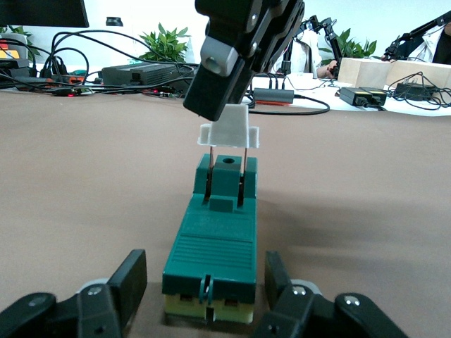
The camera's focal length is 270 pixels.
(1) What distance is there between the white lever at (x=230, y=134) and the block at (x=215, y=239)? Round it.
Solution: 7 cm.
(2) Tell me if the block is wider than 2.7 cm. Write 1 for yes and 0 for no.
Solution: 1
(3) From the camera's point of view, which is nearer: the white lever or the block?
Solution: The block.
